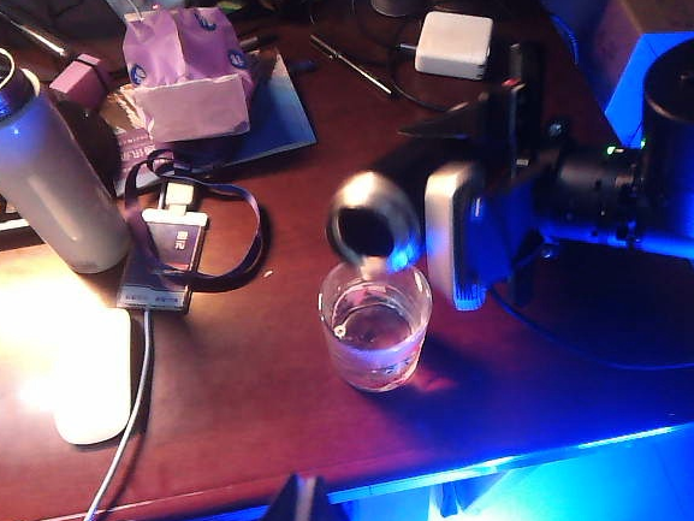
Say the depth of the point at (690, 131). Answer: About 24.5 centimetres
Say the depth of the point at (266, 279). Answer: About 49.7 centimetres
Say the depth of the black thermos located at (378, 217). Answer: About 29.7 centimetres
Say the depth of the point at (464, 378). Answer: About 44.3 centimetres
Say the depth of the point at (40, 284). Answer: About 50.3 centimetres
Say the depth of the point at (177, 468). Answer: About 41.5 centimetres
